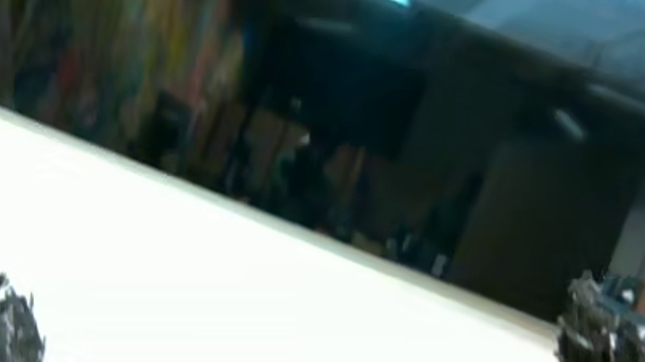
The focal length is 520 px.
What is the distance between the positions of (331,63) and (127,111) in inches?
17.99

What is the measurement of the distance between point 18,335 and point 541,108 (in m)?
1.136

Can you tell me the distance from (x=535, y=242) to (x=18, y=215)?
0.941 m

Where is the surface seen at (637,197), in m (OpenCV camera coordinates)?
(0.567, 0.029, 0.972)

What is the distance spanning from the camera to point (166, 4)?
3.656 feet

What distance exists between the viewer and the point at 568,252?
1.043 m

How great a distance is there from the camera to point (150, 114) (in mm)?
1107

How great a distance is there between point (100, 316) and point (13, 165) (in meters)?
0.287

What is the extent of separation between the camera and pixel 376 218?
1.062 metres

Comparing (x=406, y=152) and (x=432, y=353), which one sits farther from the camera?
(x=406, y=152)

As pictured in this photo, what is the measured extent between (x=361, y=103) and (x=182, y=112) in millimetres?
387

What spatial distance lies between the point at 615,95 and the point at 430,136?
0.365 meters

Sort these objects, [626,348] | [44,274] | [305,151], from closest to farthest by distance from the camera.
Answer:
[626,348] → [44,274] → [305,151]

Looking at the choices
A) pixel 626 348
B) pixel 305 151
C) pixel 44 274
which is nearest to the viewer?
pixel 626 348

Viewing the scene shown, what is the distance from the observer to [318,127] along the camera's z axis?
1094 millimetres

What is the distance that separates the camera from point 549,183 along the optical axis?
41.51 inches

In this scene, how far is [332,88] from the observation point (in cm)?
112.4

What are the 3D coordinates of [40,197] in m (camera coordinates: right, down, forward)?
(-0.464, 0.028, 0.830)

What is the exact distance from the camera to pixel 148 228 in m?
0.841

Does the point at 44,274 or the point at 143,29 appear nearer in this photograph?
the point at 44,274

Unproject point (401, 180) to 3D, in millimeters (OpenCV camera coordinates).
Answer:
(159, -3, 1073)

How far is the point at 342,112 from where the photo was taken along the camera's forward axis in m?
1.102

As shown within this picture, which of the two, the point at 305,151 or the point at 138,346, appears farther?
the point at 305,151
